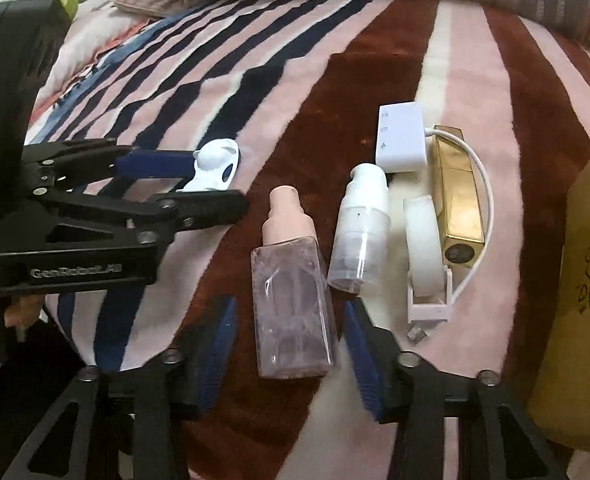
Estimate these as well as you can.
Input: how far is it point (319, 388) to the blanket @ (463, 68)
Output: 10.1 in
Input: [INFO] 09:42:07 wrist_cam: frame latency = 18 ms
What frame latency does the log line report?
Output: 18 ms
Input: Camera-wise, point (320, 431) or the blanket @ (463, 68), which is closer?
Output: Point (320, 431)
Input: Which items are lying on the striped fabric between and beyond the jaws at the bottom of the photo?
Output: Two small bottles, a gold block, a white cube with a cable, a white roll-shaped item
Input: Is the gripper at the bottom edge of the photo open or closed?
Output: The gripper is open.
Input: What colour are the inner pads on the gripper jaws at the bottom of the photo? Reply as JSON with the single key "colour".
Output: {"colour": "blue"}
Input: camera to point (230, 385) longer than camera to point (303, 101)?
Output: Nope
